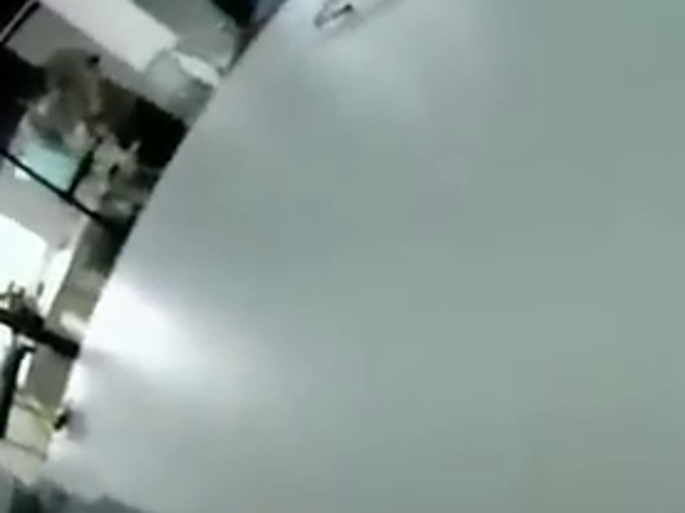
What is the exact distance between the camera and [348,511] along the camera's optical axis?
18.4cm

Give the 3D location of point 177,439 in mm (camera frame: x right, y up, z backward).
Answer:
(-118, -116, -333)

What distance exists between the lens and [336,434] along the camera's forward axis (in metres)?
0.212

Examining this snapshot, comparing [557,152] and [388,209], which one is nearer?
[557,152]

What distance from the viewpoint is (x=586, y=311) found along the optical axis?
0.154m

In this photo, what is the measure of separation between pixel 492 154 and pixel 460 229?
0.141 feet

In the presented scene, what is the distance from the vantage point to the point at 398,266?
24.1 centimetres

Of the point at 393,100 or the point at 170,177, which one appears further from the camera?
the point at 170,177

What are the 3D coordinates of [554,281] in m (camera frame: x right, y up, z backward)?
(0.072, -0.008, -0.170)

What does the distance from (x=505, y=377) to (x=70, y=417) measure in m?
0.688

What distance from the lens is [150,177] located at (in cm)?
246.7

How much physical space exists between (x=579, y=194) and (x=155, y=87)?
3.643 m

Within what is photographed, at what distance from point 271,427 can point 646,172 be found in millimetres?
205

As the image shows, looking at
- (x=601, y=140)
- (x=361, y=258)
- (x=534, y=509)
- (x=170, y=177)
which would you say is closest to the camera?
(x=534, y=509)

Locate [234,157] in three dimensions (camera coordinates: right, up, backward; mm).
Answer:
(-125, 114, -583)

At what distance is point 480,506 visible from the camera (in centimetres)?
14.5

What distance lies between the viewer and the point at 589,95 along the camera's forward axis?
8.32 inches

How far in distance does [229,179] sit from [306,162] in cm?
16.9

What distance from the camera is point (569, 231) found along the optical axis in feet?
0.582

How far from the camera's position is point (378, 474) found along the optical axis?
0.601ft

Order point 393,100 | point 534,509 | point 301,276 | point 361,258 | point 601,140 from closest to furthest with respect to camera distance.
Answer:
1. point 534,509
2. point 601,140
3. point 361,258
4. point 301,276
5. point 393,100

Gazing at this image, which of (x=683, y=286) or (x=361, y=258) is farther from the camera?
(x=361, y=258)

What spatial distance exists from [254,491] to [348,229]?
0.483 feet
